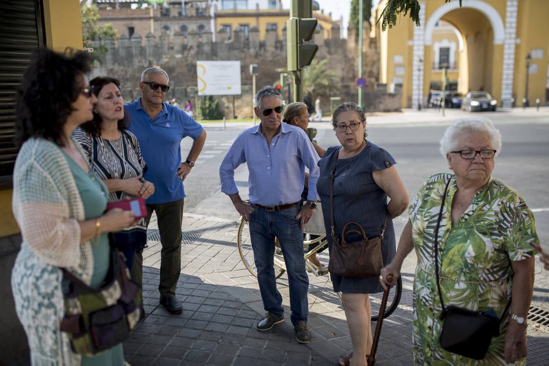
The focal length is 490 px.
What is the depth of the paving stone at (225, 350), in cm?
377.3
